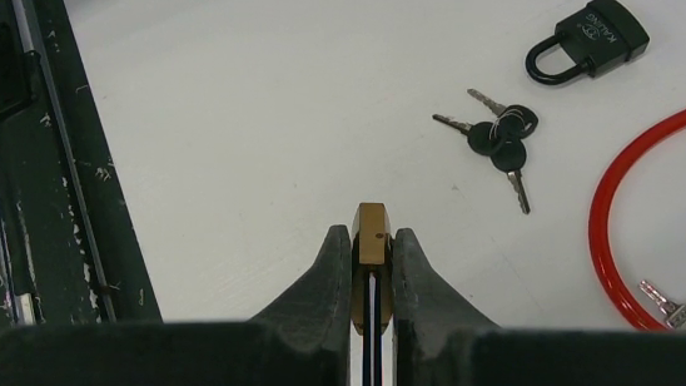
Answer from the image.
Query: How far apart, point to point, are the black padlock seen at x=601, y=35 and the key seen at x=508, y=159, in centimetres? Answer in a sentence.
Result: The black padlock seen at x=601, y=35 and the key seen at x=508, y=159 sit about 12.3 centimetres from each other.
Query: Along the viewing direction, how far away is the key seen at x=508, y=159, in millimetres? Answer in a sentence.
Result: Along the camera's viewing axis, the key seen at x=508, y=159 is 366 millimetres out.
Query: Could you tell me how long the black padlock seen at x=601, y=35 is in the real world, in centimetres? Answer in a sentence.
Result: Physically, the black padlock seen at x=601, y=35 is about 8.8 centimetres in length.
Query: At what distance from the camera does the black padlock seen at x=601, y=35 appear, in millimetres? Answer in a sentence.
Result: The z-distance from the camera to the black padlock seen at x=601, y=35 is 377 millimetres.
